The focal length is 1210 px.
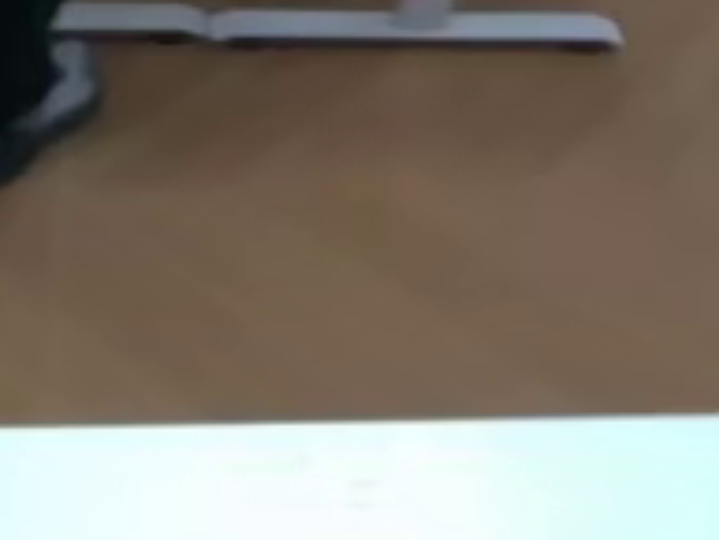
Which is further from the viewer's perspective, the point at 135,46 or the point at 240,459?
the point at 135,46

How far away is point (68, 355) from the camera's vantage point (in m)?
1.25

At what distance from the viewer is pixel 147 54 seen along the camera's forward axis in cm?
162.3

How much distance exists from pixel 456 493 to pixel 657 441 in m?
0.06

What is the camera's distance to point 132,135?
1.50 meters

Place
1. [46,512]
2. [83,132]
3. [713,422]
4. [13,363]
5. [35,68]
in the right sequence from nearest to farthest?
[46,512] → [713,422] → [13,363] → [35,68] → [83,132]

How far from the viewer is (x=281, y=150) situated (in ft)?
4.97

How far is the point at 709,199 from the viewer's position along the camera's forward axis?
1.54 metres

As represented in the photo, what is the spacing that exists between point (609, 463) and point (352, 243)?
1064mm

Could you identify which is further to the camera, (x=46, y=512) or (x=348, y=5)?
(x=348, y=5)

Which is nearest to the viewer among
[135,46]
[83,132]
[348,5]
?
[83,132]

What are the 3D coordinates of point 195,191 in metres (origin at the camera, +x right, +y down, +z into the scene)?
(-0.198, -0.095, 1.443)

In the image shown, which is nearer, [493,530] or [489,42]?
[493,530]

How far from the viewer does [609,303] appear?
1.39 m

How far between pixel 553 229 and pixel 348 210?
0.25 metres

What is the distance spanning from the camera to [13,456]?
0.33 m

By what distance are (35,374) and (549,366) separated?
53.8 centimetres

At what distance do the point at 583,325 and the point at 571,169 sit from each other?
0.26m

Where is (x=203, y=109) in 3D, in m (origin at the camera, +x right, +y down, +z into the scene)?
(-0.204, -0.209, 1.552)

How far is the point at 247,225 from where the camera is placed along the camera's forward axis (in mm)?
1418

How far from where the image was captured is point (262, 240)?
1.40 metres

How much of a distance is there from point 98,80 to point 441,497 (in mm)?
1277

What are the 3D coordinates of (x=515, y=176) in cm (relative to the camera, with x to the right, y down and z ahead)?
(19.4, -11.9, 152.9)
